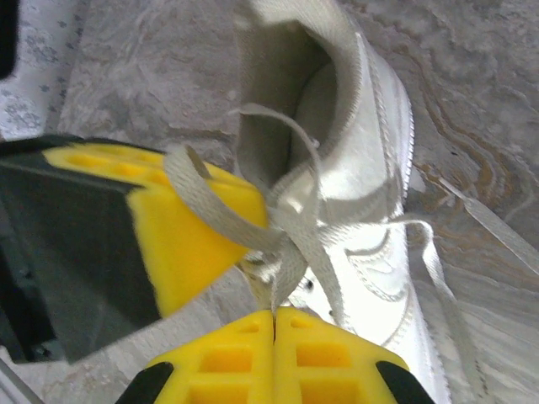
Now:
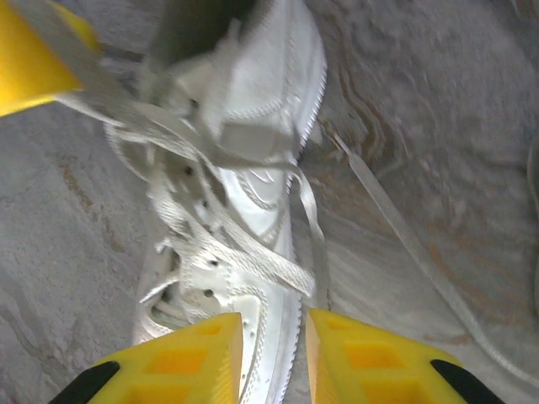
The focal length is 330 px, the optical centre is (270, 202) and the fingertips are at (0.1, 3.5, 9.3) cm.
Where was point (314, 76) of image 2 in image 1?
[404, 124]
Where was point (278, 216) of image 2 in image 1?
[408, 301]
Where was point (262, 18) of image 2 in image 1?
[352, 106]
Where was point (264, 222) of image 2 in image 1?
[395, 315]
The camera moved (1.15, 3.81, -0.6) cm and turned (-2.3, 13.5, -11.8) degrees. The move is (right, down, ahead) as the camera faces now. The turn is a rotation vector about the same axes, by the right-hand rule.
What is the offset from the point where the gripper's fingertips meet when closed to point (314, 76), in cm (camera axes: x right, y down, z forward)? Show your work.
Match in image 1: (404, 124)
Lens distortion: small
Corrected for the turn = (404, 124) rotated by (2.3, -13.5, 11.8) degrees = (334, 135)
Disparity in y = 135 − 76 = 59 px
Pixels from centre = 135 − 202 = -67 px
Depth = (focal length × move down − pixels from centre × move ahead) / disparity = (330 × 3.81 − (-67) × (-0.6)) / 59 = (1257.3 − 40.2) / 59 = 1217.1 / 59 = 20.6 cm
Right of the camera = (x − centre x) × depth / focal length = (314 − 270) × 20.6 / 330 = 2.7 cm
Down from the camera = (y − centre y) × depth / focal length = (76 − 202) × 20.6 / 330 = -7.9 cm
Offset = (right, down, depth) − fingertips = (2.7, -7.9, 20.6) − (0.1, 3.5, 9.3) = (2.6, -11.4, 11.3) cm
Between the fingers? no
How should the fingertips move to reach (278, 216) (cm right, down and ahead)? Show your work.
Match in image 1: (408, 301)
Lens distortion: small
Corrected for the turn = (408, 301) rotated by (2.3, -13.5, 11.8) degrees = (303, 298)
Disparity in y = 298 − 216 = 82 px
Pixels from centre = 298 − 202 = 96 px
Depth = (focal length × move down − pixels from centre × move ahead) / disparity = (330 × 3.81 − 96 × (-0.6)) / 82 = (1257.3 − (-57.6)) / 82 = 1314.9 / 82 = 16.0 cm
Right of the camera = (x − centre x) × depth / focal length = (278 − 270) × 16.0 / 330 = 0.4 cm
Down from the camera = (y − centre y) × depth / focal length = (216 − 202) × 16.0 / 330 = 0.7 cm
Offset = (right, down, depth) − fingertips = (0.4, 0.7, 16.0) − (0.1, 3.5, 9.3) = (0.3, -2.8, 6.7) cm
Between the fingers? no
